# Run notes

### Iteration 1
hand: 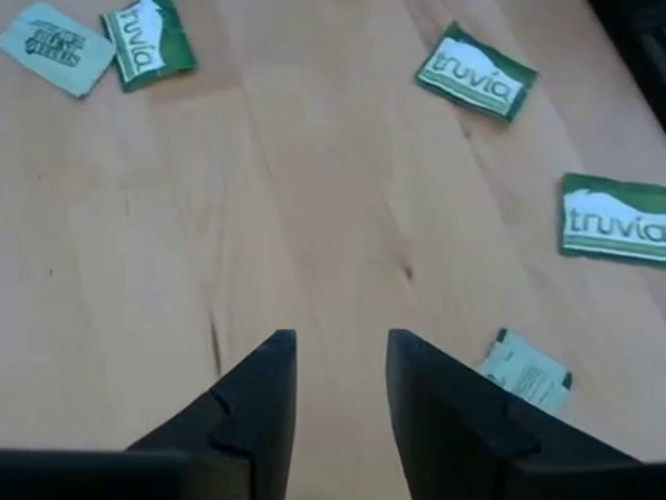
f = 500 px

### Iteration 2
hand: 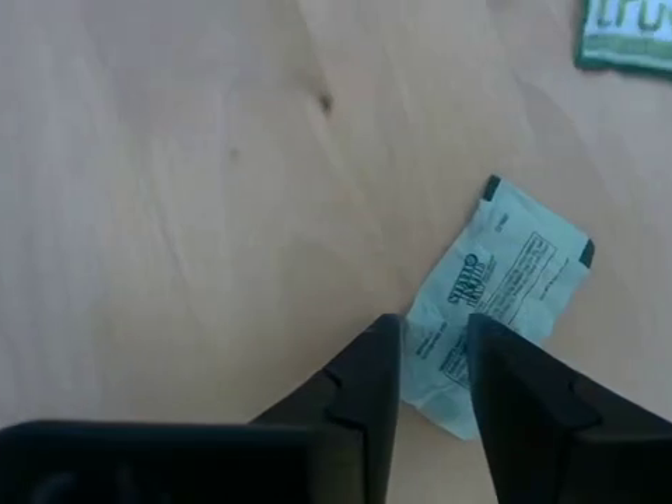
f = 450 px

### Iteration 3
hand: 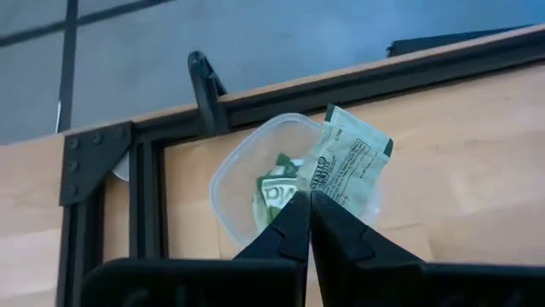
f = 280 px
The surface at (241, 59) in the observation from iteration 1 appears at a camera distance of 253 millimeters.
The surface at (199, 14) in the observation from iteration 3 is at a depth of 1309 millimeters.
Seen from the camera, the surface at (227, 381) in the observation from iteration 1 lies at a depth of 77 millimeters.
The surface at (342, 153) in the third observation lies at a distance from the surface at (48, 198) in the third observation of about 255 millimeters.
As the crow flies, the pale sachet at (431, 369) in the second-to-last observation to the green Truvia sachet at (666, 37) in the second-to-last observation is 110 millimeters.
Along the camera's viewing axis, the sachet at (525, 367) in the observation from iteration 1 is 216 millimeters out.
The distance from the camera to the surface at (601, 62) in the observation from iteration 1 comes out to 271 millimeters.
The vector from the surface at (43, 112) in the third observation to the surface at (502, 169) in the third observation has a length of 1653 millimeters.
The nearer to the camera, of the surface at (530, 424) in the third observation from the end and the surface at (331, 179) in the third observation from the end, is the surface at (530, 424) in the third observation from the end.
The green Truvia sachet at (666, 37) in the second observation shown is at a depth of 116 millimeters.
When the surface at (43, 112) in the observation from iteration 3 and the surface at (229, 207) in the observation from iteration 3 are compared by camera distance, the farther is the surface at (43, 112) in the observation from iteration 3.
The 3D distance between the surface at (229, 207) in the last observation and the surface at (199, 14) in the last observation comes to 1347 millimeters.
